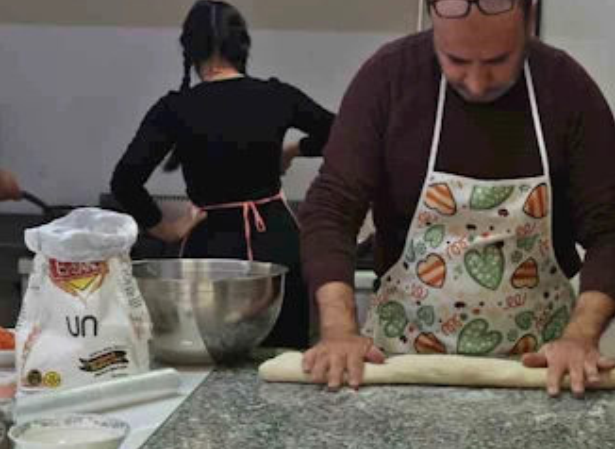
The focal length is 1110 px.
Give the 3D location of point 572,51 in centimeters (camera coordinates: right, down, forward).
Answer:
(89, -58, 366)

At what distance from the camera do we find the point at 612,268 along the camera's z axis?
175cm

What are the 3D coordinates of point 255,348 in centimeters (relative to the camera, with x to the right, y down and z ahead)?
(-8, 19, 171)

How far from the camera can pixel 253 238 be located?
276cm

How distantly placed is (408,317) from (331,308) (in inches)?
8.8

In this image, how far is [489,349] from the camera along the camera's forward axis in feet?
6.03

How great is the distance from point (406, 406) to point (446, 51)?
2.00 ft

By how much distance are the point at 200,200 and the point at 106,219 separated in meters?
1.34

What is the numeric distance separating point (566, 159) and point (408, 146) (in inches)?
10.6

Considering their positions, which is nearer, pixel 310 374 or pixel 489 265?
pixel 310 374

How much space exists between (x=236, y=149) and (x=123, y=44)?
125cm

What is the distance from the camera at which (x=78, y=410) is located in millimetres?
1356

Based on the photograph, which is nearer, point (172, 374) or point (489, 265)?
point (172, 374)

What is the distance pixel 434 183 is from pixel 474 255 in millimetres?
136

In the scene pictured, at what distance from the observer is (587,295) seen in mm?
1712

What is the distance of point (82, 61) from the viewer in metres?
3.82

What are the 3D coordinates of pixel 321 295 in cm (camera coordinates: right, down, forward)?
(2, 11, 175)

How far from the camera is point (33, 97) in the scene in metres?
3.85

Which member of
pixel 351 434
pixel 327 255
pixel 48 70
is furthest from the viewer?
pixel 48 70

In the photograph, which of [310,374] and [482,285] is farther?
[482,285]

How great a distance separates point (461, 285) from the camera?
183cm

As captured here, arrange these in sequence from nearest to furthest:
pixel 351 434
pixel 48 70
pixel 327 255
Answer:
pixel 351 434, pixel 327 255, pixel 48 70

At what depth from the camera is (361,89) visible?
191cm
